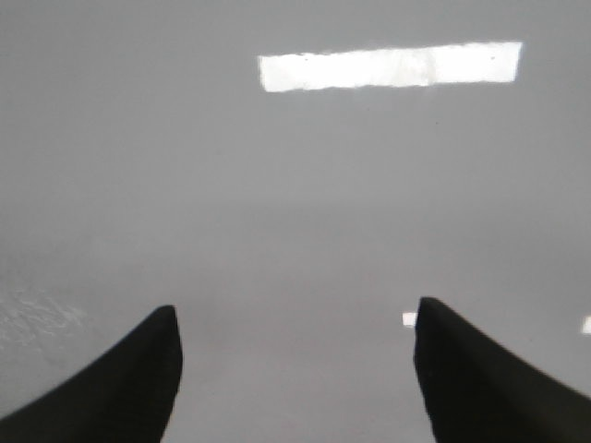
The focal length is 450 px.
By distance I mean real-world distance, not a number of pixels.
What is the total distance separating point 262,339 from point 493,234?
0.168 meters

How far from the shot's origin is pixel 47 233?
328 mm

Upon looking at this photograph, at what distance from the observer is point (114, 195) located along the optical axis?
327 millimetres

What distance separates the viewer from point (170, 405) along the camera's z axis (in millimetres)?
106

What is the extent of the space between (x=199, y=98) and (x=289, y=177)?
8.9cm

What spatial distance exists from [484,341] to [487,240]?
0.226 m

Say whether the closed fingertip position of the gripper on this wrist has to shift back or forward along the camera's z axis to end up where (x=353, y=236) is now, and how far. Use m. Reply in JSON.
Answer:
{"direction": "forward", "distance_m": 0.190}

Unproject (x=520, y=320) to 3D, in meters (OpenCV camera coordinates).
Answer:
(0.141, 0.070, 0.291)

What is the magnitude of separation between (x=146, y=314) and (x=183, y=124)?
0.137 metres

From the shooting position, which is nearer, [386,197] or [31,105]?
[386,197]

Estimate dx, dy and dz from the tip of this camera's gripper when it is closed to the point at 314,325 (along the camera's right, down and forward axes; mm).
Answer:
(9, 44, 186)

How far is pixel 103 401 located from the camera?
0.073m

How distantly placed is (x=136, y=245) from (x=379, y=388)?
0.632 feet

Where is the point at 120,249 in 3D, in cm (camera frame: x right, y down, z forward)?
(-12.7, 2.7, 32.2)

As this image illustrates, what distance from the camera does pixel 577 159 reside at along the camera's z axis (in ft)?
0.983

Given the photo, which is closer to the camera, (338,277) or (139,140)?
(338,277)

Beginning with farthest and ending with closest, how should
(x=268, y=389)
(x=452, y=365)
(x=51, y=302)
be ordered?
1. (x=51, y=302)
2. (x=268, y=389)
3. (x=452, y=365)

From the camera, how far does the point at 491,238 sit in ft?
0.980

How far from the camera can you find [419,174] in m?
0.308

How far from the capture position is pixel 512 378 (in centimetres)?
7.8

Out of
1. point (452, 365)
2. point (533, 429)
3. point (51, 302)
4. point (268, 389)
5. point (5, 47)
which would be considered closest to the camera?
point (533, 429)

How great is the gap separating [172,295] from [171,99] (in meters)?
0.142

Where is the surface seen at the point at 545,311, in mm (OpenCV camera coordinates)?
(157, 64, 291)

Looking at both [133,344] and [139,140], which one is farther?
[139,140]

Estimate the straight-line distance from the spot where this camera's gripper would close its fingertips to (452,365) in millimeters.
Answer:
39

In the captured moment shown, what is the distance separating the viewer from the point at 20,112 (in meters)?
0.341

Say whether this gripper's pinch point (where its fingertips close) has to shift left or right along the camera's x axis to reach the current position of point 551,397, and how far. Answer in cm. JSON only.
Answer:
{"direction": "right", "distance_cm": 3.9}
